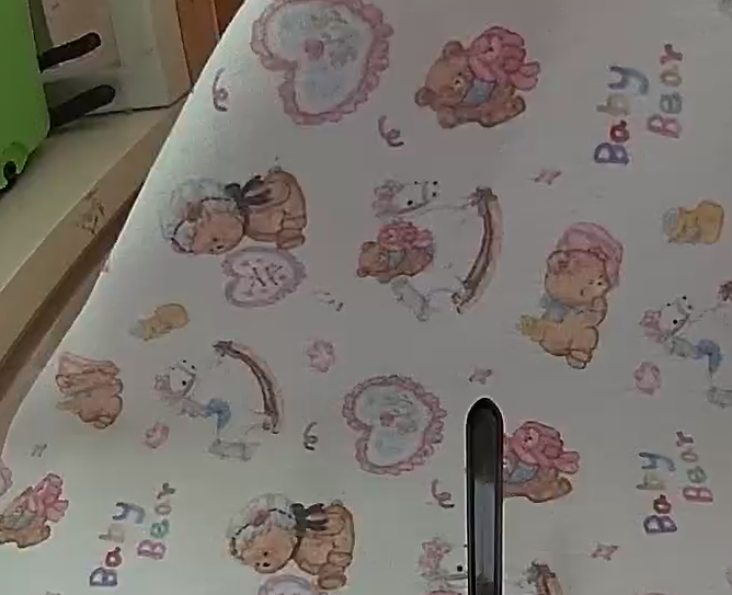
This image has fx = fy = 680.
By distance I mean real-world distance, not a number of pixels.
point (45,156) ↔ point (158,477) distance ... 25.3 centimetres
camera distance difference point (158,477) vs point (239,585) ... 3.3 centimetres
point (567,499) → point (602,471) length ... 1.5 centimetres
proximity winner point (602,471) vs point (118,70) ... point (602,471)
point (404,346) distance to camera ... 22.2 centimetres
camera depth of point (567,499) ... 18.6 centimetres
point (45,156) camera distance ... 37.1 centimetres
